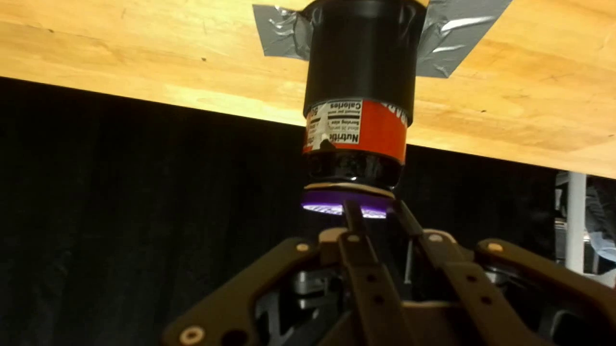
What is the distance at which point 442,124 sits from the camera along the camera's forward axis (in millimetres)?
440

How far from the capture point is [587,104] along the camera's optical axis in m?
0.35

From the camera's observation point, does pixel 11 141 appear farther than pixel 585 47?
Yes

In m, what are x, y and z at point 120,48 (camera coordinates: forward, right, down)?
(0.331, -0.177, -0.119)

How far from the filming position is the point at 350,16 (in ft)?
0.76

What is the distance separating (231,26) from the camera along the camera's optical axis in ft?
0.91

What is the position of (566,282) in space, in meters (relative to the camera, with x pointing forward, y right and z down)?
(0.101, 0.074, 0.031)

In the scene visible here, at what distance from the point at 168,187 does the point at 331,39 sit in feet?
1.73

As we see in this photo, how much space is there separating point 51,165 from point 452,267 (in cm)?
73.4

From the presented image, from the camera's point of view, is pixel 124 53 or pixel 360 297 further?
pixel 124 53

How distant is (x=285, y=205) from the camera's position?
702 mm

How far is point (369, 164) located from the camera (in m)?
0.22

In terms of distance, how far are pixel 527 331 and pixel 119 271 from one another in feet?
2.27

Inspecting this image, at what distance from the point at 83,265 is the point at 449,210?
2.403 feet

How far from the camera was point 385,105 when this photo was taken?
226 millimetres

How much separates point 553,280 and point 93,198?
0.71 meters

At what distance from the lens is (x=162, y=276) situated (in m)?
0.65

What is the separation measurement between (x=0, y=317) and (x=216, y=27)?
644 mm

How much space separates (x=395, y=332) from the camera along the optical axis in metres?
0.07

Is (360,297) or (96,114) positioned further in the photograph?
(96,114)

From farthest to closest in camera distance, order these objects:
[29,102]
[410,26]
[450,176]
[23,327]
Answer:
1. [450,176]
2. [29,102]
3. [23,327]
4. [410,26]

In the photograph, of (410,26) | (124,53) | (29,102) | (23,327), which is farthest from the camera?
(29,102)

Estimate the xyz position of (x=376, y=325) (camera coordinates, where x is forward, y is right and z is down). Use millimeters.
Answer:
(78, 15, 33)
